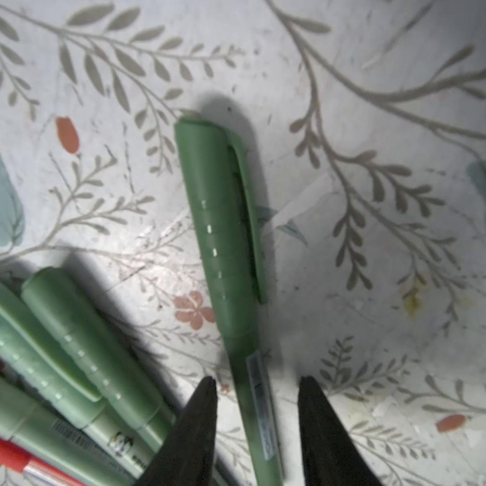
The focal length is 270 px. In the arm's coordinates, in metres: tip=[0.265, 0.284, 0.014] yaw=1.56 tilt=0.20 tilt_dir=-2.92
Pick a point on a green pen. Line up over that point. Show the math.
Green pen: at (213, 154)
Spot straight below the gripper: (263, 394)
Offset right in the picture: about -0.014 m
Offset up in the picture: about 0.075 m
Picture right, in the arm's axes = (cos(yaw), sin(yaw)) = (cos(1.56), sin(1.56)) = (0.011, 1.000)
Picture up, in the arm's axes = (-sin(yaw), cos(yaw)) = (-1.000, 0.011)
Move = offset right * picture right + offset up * picture up = -0.014 * (0.011, 1.000) + 0.075 * (-1.000, 0.011) = (-0.075, -0.013) m
Target = tip + move = (0.265, 0.284) + (-0.075, -0.013) = (0.190, 0.271) m
Length of the move = sqrt((-0.075)^2 + (-0.013)^2) = 0.076 m
Lined up already (within 0.02 m)? 0.076 >= 0.02, so no
